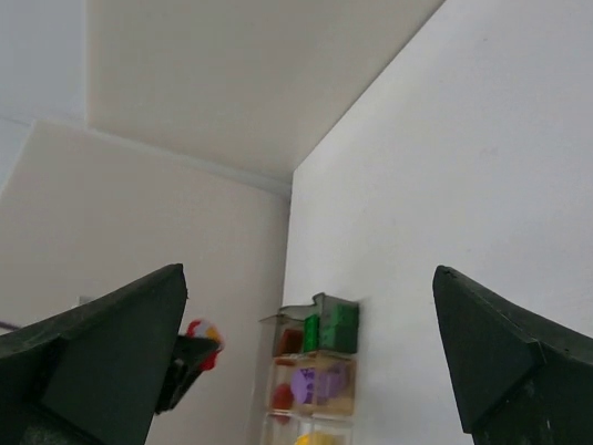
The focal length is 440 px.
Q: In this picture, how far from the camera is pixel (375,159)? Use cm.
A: approx. 70.6 centimeters
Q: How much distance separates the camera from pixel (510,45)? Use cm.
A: approx. 48.7 centimeters
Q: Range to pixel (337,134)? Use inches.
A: approx. 34.5 inches
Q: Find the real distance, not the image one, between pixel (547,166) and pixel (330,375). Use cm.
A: approx. 36.9 centimeters
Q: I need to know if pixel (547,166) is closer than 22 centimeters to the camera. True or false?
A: false
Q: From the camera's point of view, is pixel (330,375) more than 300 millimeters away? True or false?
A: true
